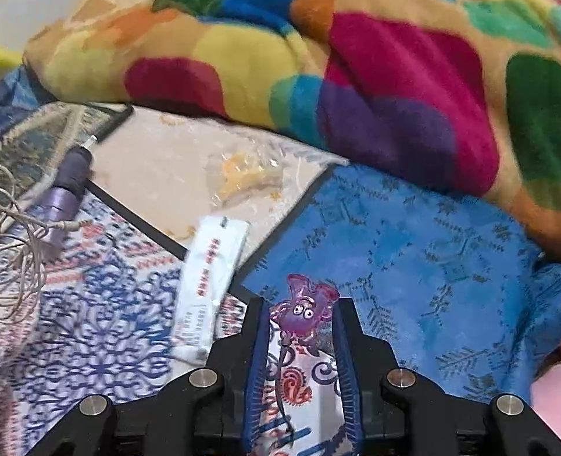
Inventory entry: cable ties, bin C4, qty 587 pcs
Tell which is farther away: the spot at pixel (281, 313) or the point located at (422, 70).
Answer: the point located at (422, 70)
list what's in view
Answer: colorful blanket, patterned fabrics, purple-handled tool, white packet, small clear packet, pinkish toy with eyes, pale wires, black gripper
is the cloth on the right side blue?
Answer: Yes, the cloth on the right is blue with a darker pattern.
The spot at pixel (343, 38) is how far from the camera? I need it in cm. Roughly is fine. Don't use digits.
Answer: twenty-seven centimetres
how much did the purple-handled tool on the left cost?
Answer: Can't tell the price from a photo.
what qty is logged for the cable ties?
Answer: 587 pcs
